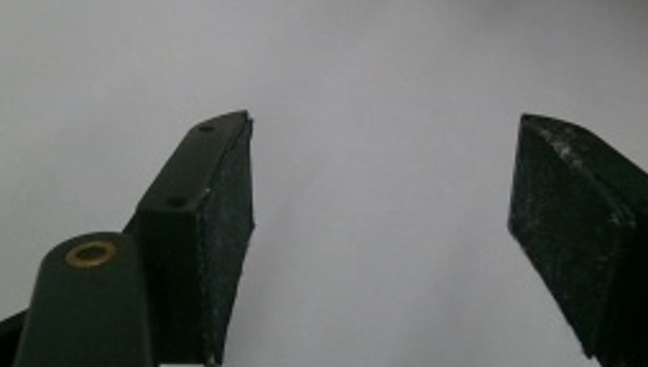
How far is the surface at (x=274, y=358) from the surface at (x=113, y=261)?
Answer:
around 88 millimetres
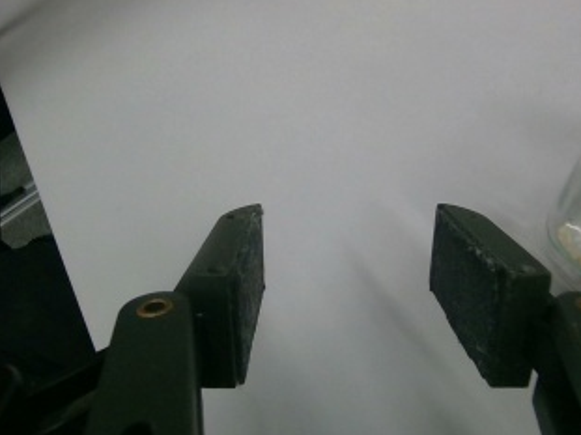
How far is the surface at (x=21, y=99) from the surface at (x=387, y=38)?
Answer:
around 250 millimetres
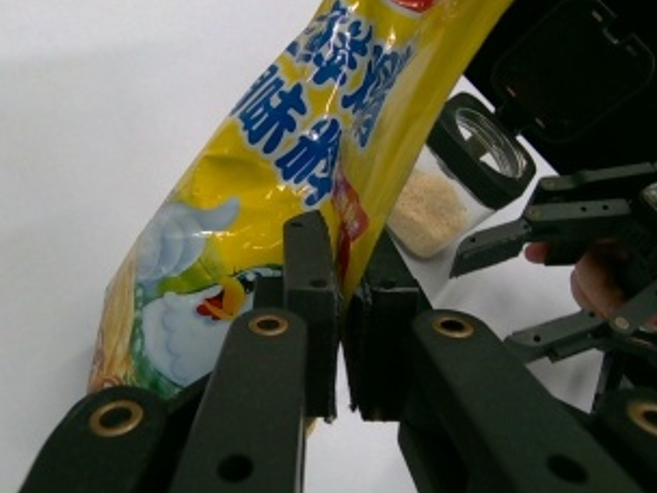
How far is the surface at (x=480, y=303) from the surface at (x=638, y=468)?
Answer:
around 312 millimetres
